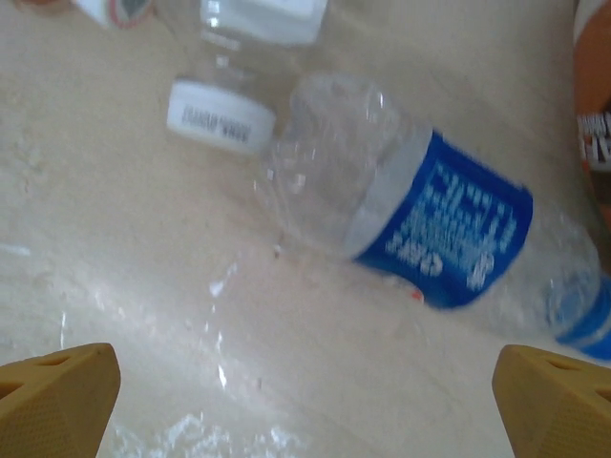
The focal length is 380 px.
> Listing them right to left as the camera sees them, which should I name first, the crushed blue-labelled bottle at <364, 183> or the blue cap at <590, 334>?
the blue cap
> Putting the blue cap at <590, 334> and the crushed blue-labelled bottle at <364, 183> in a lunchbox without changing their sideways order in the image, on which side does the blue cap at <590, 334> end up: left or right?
right
